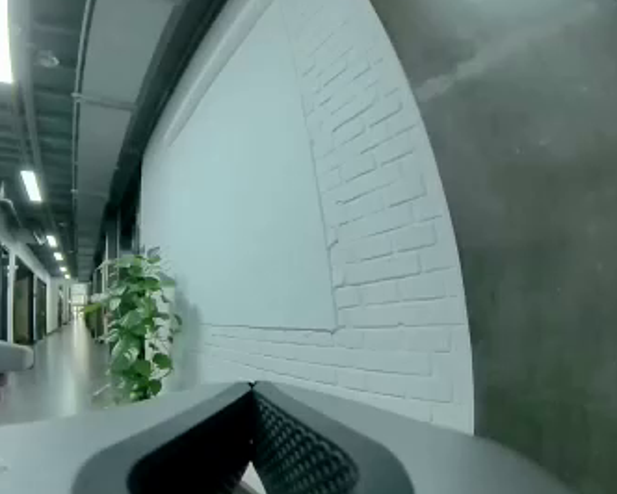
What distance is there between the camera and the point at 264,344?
112.0 cm

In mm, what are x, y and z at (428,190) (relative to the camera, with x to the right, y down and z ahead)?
(293, -135, 673)

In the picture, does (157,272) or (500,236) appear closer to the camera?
(500,236)

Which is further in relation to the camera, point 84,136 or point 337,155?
point 84,136

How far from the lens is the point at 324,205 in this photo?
91.7 centimetres

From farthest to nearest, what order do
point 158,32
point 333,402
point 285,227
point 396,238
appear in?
point 158,32, point 285,227, point 396,238, point 333,402

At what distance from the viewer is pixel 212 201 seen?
1519 millimetres

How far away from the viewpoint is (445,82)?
609 millimetres

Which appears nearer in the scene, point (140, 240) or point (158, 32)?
point (158, 32)

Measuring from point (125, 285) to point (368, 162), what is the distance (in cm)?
154.8

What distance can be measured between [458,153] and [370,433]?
674 mm

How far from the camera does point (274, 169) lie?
1.114 metres

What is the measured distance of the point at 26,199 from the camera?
135.87 inches

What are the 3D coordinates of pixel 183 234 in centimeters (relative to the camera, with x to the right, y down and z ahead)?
(-88.7, -8.8, 185.9)

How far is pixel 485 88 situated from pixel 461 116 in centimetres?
8.1

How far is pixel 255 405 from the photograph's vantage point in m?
0.098

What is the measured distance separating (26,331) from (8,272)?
62.31 inches

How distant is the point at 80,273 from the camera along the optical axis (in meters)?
5.784

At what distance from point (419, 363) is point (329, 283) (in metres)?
0.350

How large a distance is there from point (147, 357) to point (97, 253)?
577.1 centimetres

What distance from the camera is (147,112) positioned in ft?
8.374

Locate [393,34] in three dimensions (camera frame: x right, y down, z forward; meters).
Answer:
(0.265, -0.602, 0.701)

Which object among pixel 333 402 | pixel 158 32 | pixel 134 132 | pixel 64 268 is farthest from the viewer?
pixel 64 268
